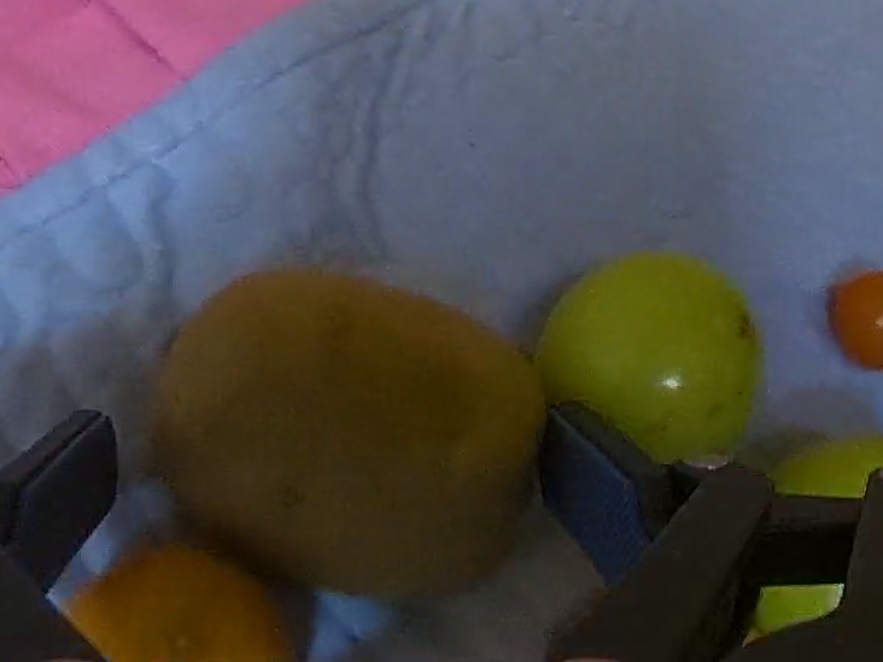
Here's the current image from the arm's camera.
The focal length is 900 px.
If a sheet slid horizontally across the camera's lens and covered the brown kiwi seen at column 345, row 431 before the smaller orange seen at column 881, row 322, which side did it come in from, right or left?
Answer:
left
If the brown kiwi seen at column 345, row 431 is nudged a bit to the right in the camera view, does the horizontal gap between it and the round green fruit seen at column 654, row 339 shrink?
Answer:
yes
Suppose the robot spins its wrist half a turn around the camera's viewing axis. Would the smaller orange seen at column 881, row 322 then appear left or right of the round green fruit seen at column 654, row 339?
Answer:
left
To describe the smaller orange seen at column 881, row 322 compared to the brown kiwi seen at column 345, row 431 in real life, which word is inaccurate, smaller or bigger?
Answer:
bigger
